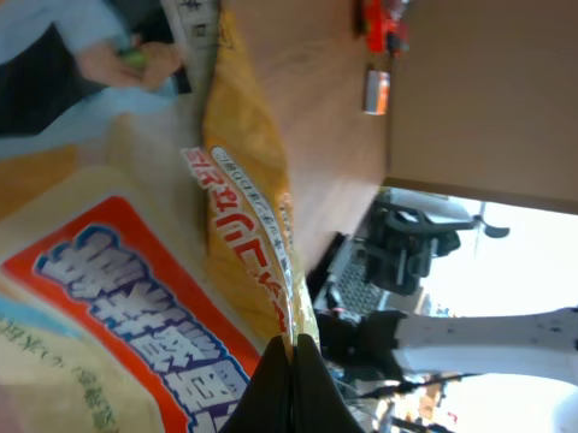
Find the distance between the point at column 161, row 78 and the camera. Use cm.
27.8 centimetres
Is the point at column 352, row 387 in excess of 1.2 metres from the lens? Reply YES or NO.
NO
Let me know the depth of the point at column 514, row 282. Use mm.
2486 millimetres
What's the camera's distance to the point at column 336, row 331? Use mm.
542 millimetres
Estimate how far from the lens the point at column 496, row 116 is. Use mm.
775 millimetres
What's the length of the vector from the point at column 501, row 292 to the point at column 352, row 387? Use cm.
240.8 centimetres
